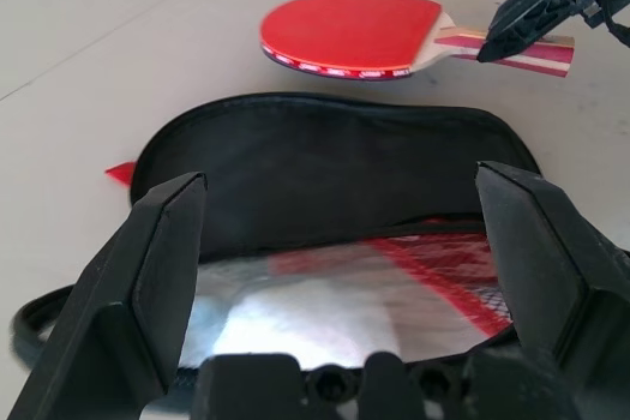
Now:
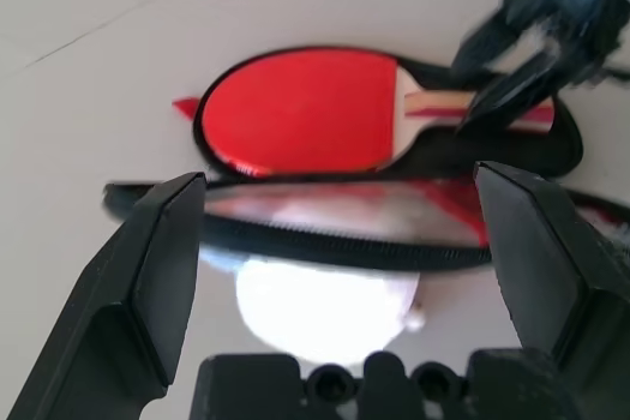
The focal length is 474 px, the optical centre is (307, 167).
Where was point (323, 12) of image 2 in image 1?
[258, 56]
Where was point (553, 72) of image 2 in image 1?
moved
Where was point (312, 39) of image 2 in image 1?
[250, 85]
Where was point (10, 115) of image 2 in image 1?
out of view
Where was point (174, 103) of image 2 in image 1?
[107, 171]
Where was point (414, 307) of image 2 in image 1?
hidden
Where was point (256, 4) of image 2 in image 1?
[187, 52]
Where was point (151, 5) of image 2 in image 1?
[73, 62]
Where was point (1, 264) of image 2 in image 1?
out of view
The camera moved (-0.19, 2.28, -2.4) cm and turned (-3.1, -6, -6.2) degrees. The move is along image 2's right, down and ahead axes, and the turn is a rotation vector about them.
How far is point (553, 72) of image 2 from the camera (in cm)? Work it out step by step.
In image 1: it moved, so can't triangulate
Depth by eye ≈ 27.8 cm
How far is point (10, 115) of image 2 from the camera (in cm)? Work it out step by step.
In image 1: out of view, so can't triangulate
Depth by eye ≈ 38.9 cm
